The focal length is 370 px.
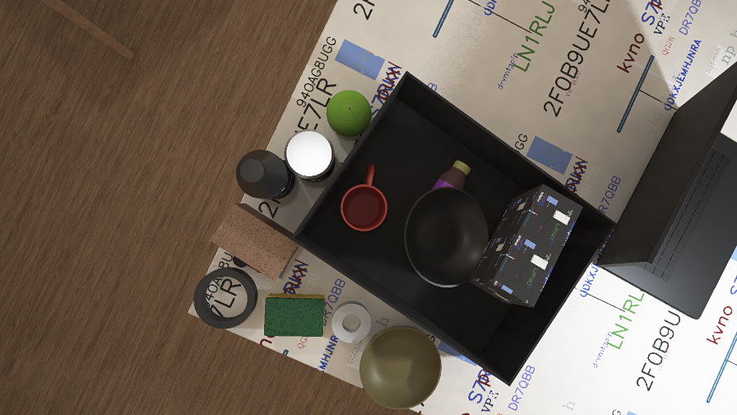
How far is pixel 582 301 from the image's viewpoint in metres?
0.704

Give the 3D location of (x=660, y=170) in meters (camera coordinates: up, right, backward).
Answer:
(0.063, 0.489, -0.627)

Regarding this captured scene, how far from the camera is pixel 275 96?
51.89 inches

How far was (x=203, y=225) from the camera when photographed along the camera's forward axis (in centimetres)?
130.4

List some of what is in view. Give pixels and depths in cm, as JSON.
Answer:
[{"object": "sponge", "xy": [294, 314], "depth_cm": 62.9}, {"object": "can", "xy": [310, 156], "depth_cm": 55.4}, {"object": "bowl", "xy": [446, 236], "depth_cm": 63.3}, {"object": "mug", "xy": [364, 204], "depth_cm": 66.4}]

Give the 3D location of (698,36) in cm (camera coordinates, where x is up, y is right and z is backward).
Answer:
(32.6, 63.1, -71.6)

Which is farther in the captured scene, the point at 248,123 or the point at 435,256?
the point at 248,123

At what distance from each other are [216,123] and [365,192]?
2.848 ft

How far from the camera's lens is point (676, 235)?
0.703 m

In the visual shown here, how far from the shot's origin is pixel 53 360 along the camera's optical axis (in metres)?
1.270

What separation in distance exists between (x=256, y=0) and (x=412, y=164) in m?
1.021

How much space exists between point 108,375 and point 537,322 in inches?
55.29

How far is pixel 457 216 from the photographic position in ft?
2.097

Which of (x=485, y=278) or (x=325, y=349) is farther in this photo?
(x=325, y=349)

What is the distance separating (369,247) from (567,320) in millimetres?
398

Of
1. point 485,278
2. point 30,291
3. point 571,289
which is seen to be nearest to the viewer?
point 485,278

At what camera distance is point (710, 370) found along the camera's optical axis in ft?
2.378

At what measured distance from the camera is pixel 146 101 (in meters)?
1.285
